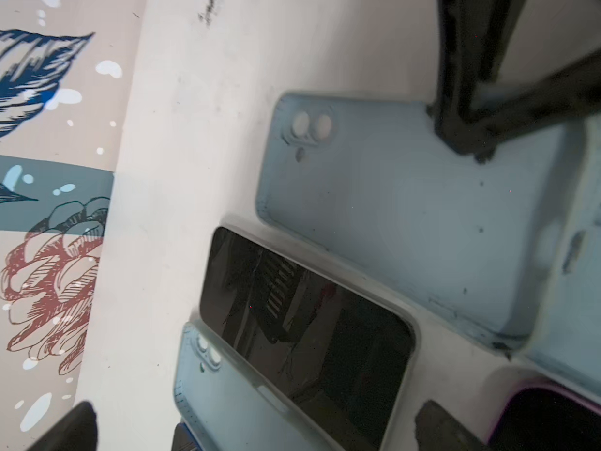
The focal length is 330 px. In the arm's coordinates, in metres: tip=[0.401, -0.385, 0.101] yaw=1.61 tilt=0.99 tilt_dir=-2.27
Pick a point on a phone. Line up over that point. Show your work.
Phone: at (331, 347)
Spot straight below the gripper: (383, 366)
Offset right in the image ≈ -0.027 m
Offset up in the image ≈ 0.003 m
Image right, in the arm's axes = (cos(yaw), sin(yaw)) = (cos(1.61), sin(1.61)) = (-0.039, 0.999)
Image up, in the arm's axes = (-sin(yaw), cos(yaw)) = (-0.999, -0.039)
Move = offset right × image right + offset up × image up = -0.027 × (-0.039, 0.999) + 0.003 × (-0.999, -0.039) = (-0.002, -0.027) m
Target = tip + move = (0.401, -0.385) + (-0.002, -0.027) = (0.399, -0.412) m
Distance to move = √((-0.002)² + (-0.027)²) = 0.027 m
Lined up to begin with (within 0.02 m)? 0.027 ≥ 0.02, so no
